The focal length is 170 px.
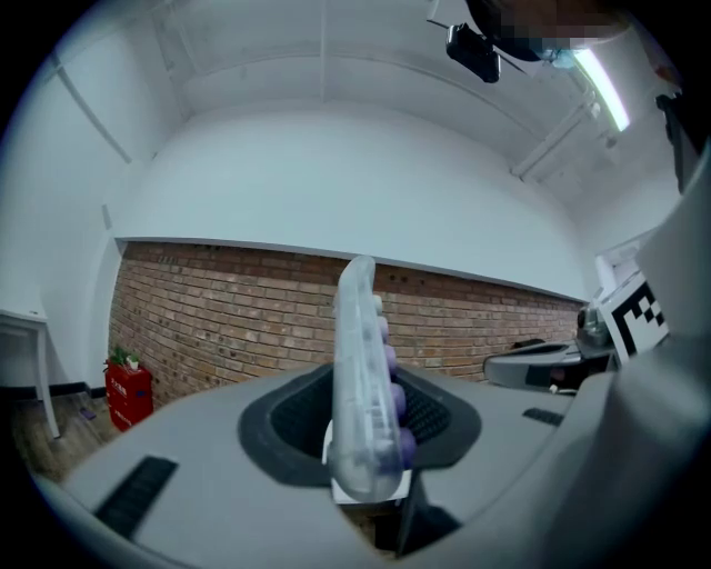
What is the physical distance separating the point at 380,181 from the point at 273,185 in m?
0.61

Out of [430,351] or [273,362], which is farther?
[430,351]

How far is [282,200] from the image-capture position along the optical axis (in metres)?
0.79

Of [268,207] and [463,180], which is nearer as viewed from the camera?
[268,207]

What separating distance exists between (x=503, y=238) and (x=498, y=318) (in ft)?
1.91

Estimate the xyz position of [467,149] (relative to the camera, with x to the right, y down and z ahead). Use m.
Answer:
(1.055, -1.278, 1.157)

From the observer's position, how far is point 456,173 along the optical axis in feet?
3.36

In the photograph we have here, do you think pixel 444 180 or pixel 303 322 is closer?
pixel 303 322

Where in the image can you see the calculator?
[362,378]

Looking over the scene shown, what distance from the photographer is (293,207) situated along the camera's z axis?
2.595 feet

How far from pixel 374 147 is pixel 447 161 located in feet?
1.93

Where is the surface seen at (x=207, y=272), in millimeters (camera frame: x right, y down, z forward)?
(-868, -66, 790)

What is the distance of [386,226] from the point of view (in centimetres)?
83.2

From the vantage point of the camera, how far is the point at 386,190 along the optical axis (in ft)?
2.91

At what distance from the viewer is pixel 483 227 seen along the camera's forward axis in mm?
946

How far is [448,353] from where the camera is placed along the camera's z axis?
2.826ft

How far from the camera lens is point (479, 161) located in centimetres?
114.3

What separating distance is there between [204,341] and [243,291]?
0.37 meters
